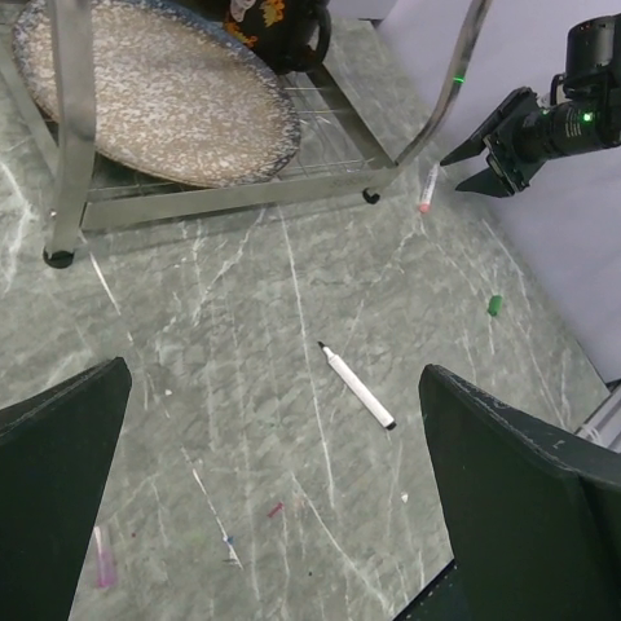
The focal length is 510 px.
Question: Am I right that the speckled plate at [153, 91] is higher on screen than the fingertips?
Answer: yes

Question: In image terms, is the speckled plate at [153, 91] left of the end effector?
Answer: yes

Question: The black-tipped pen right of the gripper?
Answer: yes

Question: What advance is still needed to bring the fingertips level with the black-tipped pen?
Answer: approx. 18.3 cm

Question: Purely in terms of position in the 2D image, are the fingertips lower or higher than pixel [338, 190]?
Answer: lower

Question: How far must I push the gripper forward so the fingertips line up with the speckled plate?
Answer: approx. 39.1 cm

